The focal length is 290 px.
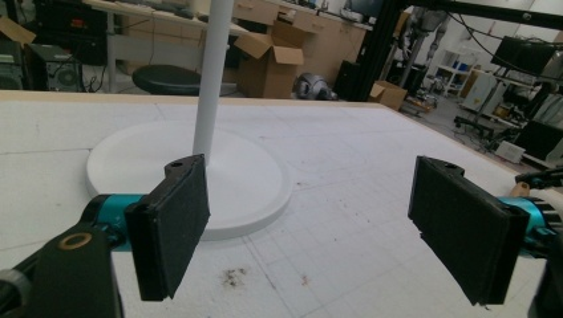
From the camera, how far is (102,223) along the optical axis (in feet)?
0.237

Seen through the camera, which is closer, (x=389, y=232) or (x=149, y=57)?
(x=389, y=232)

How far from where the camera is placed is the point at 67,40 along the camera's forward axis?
2.221m

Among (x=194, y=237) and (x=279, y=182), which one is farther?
(x=279, y=182)

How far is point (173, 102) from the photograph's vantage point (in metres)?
0.472

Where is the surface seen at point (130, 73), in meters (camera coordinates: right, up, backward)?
(-1.021, 0.579, -1.939)

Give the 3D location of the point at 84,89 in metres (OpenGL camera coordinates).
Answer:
(-1.056, 0.372, -1.530)

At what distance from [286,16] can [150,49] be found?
4.621 ft

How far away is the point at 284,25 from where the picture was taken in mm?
2658

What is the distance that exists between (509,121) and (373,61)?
10.040 feet

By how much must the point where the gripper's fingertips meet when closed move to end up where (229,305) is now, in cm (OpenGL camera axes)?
(-4.5, -9.2, -8.0)

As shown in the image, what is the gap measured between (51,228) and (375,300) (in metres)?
0.252

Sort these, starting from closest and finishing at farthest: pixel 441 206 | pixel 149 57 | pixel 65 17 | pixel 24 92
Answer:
pixel 441 206
pixel 24 92
pixel 149 57
pixel 65 17

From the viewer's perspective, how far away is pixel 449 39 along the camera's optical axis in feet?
14.914

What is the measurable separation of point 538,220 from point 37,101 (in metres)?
0.494

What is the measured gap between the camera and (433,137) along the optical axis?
665 mm

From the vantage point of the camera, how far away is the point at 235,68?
2769 millimetres

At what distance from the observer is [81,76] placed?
1495mm

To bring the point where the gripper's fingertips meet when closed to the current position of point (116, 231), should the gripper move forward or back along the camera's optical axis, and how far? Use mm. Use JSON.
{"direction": "back", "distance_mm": 42}

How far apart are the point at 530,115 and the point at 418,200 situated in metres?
4.243

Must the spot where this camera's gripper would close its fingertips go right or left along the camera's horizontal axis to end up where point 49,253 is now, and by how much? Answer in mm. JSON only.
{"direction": "left", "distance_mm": 54}

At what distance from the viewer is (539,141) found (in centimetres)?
292.6

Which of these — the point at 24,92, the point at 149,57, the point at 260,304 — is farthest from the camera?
the point at 149,57

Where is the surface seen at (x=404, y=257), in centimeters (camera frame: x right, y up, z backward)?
(11.8, -9.6, -27.7)

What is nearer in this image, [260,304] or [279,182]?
[260,304]

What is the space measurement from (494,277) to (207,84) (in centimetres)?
25.4

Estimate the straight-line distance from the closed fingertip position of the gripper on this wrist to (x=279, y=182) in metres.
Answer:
0.210
